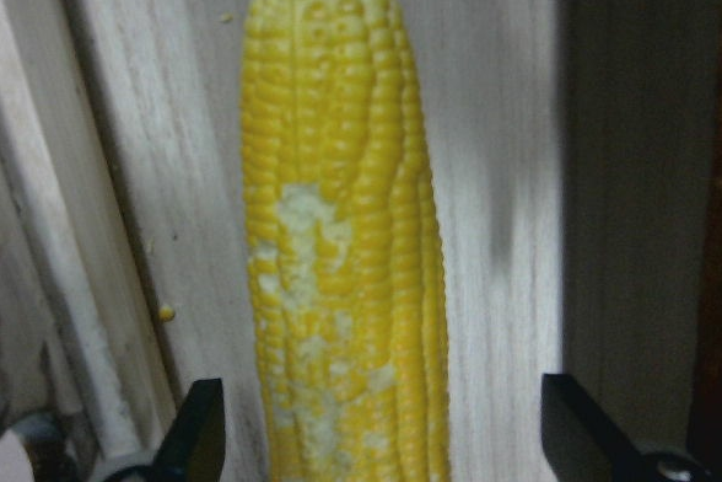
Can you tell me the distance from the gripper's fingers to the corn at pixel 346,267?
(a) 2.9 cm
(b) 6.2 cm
(b)
